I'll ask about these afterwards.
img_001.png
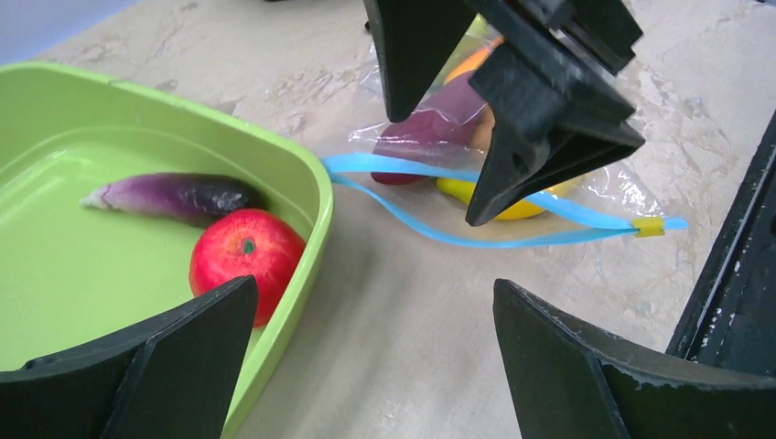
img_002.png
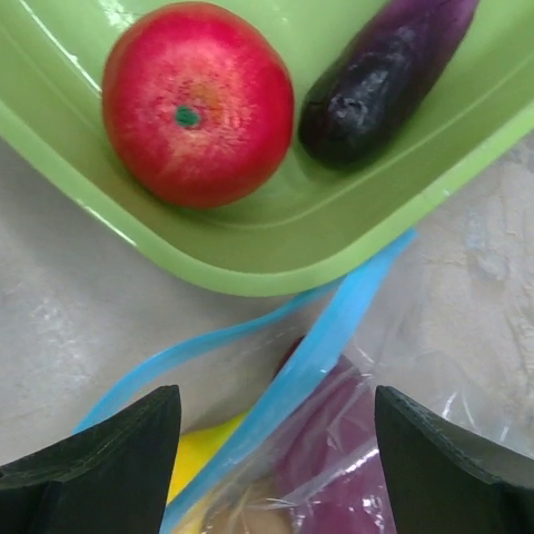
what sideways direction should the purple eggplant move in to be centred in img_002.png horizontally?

left

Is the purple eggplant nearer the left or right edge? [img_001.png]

left

